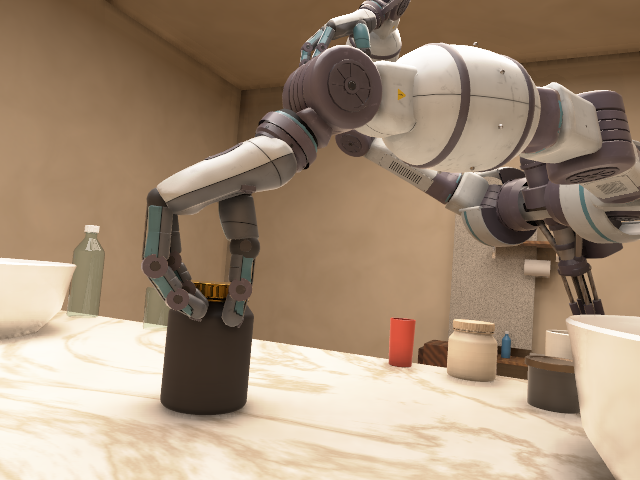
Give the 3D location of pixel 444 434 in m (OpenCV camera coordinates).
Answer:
(0.123, 0.192, 0.489)

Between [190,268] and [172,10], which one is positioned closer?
[172,10]

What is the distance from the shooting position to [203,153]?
4234 mm

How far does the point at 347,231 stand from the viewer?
4125 millimetres

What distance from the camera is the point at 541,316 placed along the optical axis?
136.33 inches

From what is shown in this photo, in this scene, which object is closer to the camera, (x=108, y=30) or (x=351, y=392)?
(x=351, y=392)

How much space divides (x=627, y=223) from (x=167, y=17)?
322.4cm

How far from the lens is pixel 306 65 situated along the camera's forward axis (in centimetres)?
48.6

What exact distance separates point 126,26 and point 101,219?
4.426 feet

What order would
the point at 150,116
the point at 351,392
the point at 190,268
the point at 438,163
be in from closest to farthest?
1. the point at 438,163
2. the point at 351,392
3. the point at 150,116
4. the point at 190,268

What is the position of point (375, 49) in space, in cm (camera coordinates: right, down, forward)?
(13.7, -47.1, 122.2)

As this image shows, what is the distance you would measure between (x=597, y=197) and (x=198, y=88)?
12.231 ft

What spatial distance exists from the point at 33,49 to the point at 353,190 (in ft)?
7.933

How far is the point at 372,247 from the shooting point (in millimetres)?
4022

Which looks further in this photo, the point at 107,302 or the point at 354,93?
the point at 107,302

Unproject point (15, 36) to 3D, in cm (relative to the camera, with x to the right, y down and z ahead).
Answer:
(-167.4, -111.9, 272.0)

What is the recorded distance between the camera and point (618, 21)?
302.1cm

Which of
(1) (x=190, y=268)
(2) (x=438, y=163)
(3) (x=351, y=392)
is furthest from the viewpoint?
(1) (x=190, y=268)

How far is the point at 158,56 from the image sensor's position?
370.5cm

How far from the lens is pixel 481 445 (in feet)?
1.525

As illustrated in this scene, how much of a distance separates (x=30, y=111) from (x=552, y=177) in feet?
9.690

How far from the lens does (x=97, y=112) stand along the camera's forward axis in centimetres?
323.1

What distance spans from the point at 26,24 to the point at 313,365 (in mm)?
2926
